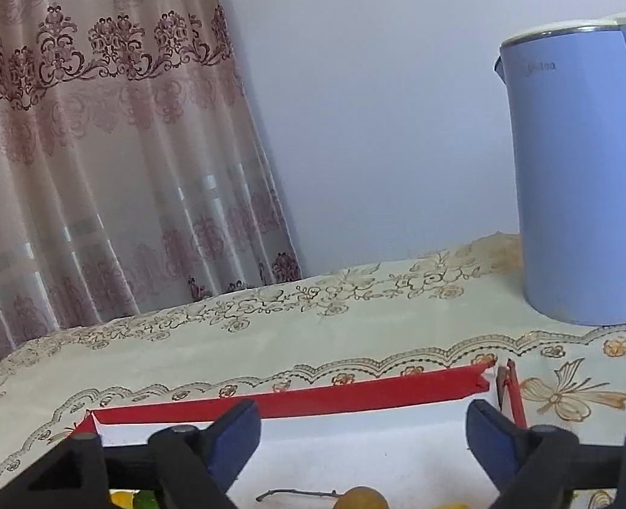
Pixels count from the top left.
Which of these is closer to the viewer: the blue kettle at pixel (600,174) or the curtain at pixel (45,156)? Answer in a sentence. The blue kettle is nearer the lens.
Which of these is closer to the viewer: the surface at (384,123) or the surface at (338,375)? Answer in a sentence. The surface at (338,375) is nearer the lens.
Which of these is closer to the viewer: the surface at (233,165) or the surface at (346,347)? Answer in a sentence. The surface at (346,347) is nearer the lens.
